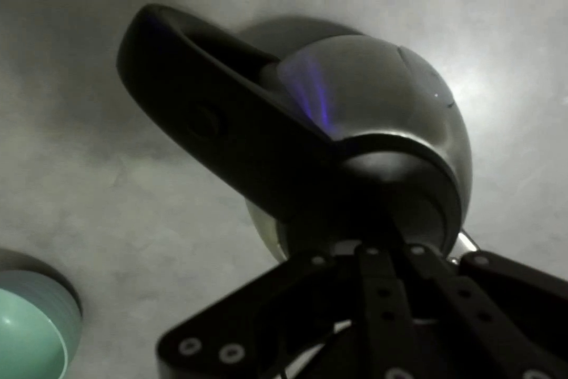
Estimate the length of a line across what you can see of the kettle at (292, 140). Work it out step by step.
Real size ≈ 13.9 cm
Edge pixels: (153, 120), (471, 167)
Size in pixels = √((471 - 153)² + (167 - 120)²) = 321 px
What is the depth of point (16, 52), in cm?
37.0
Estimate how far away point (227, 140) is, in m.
0.151
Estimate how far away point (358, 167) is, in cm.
14.6
